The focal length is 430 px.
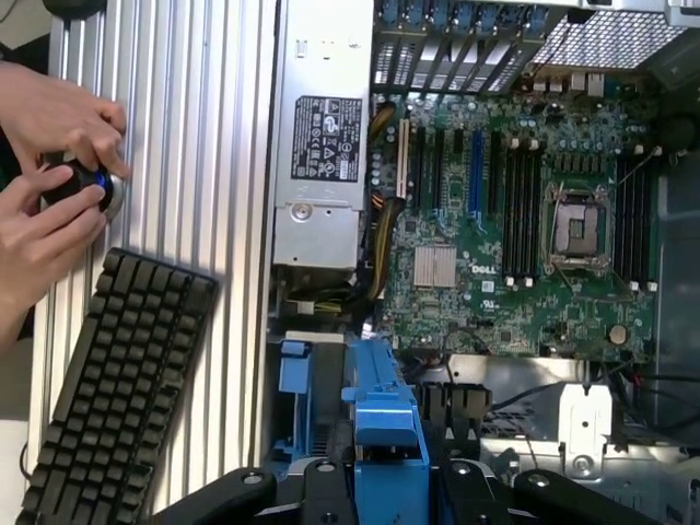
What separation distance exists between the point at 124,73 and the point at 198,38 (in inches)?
3.82

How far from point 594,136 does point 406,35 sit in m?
0.26

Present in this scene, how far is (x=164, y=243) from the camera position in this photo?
495 mm

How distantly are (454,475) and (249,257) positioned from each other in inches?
16.51

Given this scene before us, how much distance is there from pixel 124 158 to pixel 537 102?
47.6cm

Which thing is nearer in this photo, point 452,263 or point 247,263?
point 452,263

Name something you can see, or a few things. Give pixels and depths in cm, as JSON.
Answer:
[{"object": "keyboard", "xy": [116, 394], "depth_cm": 46.2}]

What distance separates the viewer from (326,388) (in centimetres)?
45.4

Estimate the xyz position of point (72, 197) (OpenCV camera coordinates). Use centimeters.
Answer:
(-28.8, -7.3, 44.3)

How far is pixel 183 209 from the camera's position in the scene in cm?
49.5

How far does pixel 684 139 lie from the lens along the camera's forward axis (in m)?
0.44

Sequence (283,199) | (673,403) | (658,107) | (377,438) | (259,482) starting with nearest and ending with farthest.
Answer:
(259,482)
(377,438)
(283,199)
(673,403)
(658,107)

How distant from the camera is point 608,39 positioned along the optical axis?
383 millimetres

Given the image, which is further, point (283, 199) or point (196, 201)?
point (196, 201)

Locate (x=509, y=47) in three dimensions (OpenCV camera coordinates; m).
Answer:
(0.144, -0.199, 0.386)

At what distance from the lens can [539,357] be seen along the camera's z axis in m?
0.47

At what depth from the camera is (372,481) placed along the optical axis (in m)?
0.11

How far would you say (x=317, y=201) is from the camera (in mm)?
325
